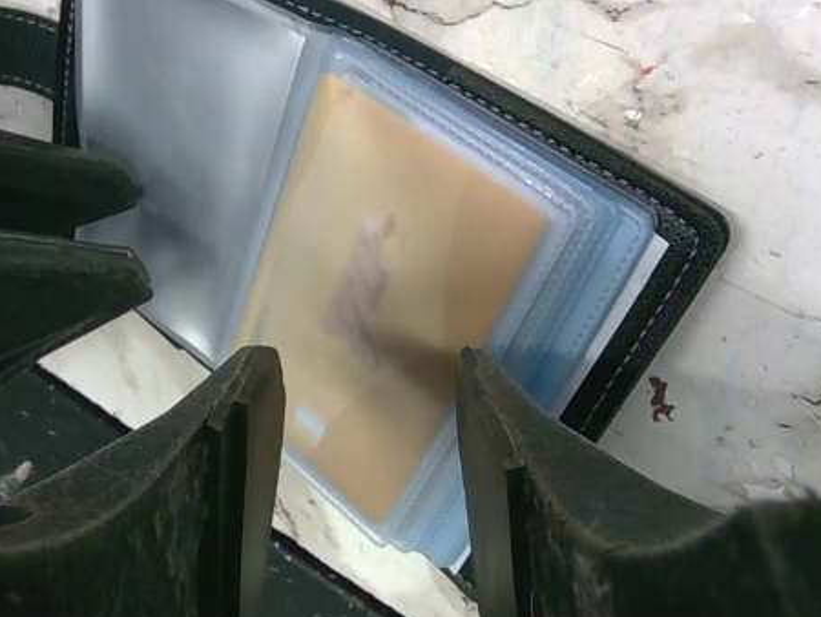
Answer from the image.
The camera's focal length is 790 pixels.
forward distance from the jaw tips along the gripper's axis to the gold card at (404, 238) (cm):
2.4
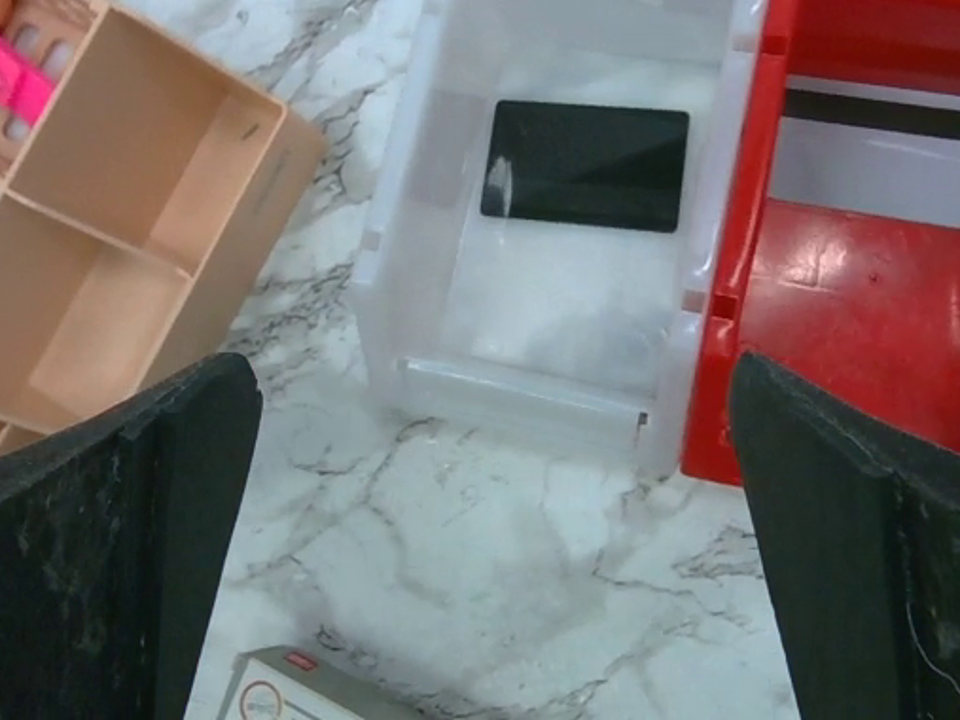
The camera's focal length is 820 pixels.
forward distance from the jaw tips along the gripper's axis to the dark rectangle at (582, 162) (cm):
18.3
